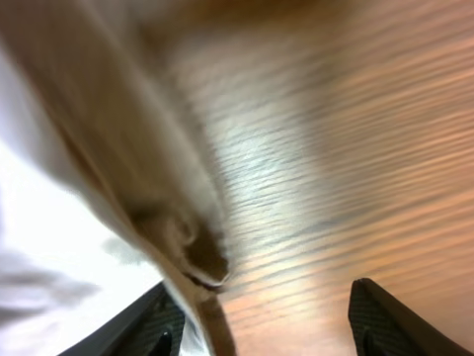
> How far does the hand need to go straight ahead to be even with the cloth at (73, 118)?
2.0 cm.
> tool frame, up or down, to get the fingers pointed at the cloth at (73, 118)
Up.
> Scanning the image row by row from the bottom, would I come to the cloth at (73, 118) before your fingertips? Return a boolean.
False.
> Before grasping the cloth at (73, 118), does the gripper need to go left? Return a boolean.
True
